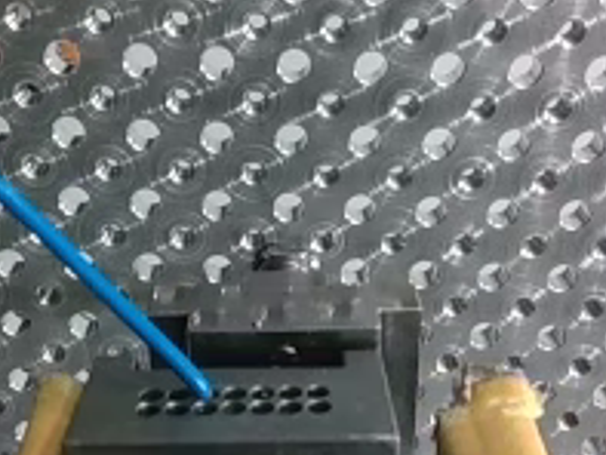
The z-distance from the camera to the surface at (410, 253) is 27.3 cm.
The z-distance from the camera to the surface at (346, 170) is 26.2 cm.
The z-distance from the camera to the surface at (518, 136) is 26.0 cm.
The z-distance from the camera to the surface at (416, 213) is 26.8 cm.
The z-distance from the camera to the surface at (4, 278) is 27.2 cm.
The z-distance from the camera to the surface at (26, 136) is 25.5 cm.
